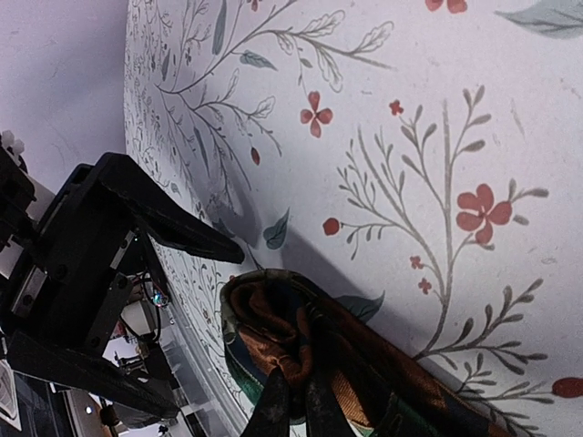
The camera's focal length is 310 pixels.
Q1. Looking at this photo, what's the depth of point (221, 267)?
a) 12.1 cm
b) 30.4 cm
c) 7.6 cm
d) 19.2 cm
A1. d)

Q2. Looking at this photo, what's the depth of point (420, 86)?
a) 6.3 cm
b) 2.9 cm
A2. a)

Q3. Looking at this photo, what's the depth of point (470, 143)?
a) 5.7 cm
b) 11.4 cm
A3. a)

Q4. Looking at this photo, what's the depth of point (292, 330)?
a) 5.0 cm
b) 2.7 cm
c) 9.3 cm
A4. c)

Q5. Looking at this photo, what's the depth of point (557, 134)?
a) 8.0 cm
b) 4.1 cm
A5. b)

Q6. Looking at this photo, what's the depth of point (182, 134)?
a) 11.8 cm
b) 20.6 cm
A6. b)

